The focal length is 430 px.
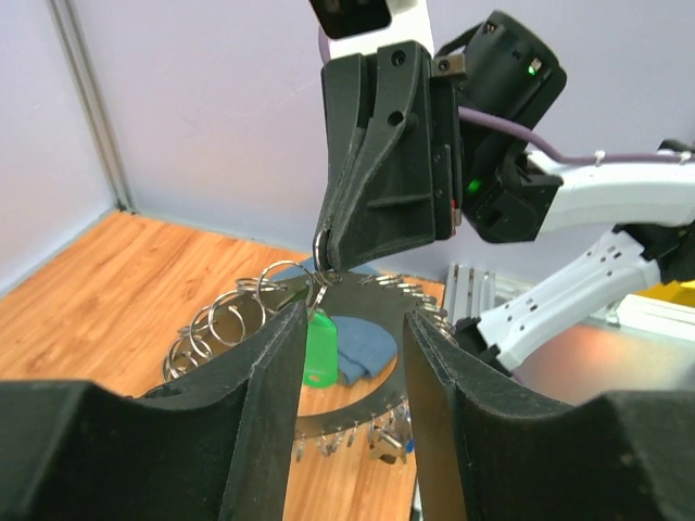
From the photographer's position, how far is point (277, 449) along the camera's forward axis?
0.331ft

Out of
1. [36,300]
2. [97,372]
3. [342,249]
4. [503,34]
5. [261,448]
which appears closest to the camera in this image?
[261,448]

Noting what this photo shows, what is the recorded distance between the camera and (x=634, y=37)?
546 millimetres

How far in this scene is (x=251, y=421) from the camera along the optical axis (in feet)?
0.250

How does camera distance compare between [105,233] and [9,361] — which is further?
[105,233]

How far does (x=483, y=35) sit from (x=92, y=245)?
0.803 metres

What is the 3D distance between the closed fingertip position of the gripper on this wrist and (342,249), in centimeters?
3.1

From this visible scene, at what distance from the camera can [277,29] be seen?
2.136 feet

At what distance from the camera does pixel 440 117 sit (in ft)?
0.747

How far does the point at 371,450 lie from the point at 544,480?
539 millimetres

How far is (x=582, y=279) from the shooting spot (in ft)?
1.528

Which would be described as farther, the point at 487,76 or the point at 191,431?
the point at 487,76

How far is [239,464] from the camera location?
0.227ft

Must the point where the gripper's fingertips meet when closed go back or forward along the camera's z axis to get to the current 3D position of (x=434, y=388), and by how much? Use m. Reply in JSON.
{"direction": "back", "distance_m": 0.062}

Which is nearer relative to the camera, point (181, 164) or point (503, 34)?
point (503, 34)

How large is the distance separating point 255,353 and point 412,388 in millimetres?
47

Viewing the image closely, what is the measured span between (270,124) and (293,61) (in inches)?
4.74

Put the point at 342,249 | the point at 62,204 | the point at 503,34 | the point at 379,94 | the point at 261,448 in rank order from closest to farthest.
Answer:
the point at 261,448
the point at 342,249
the point at 379,94
the point at 503,34
the point at 62,204

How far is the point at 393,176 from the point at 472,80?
115 millimetres

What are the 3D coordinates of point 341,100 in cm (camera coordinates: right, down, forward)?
(-0.6, -8.3, 21.4)

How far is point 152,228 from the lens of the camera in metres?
0.865

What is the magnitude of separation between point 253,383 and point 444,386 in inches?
1.42

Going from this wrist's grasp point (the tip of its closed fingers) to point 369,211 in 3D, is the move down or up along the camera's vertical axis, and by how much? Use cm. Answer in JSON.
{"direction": "up", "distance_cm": 4.2}

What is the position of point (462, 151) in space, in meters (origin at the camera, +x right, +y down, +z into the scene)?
(0.072, -0.076, 0.284)

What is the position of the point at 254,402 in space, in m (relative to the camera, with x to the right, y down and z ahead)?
(-0.018, 0.025, 0.078)

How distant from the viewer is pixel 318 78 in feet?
2.235

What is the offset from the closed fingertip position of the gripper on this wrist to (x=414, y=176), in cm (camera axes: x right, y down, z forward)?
(3.2, -6.4, 7.0)
